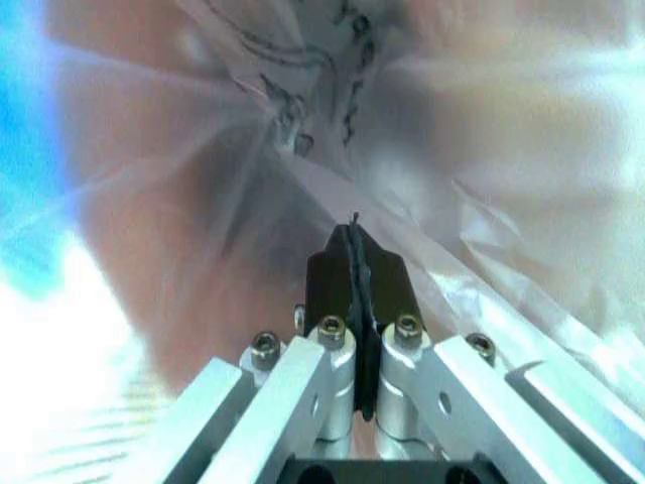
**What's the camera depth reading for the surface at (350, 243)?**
The camera is separated from the surface at (350, 243) by 127 millimeters.

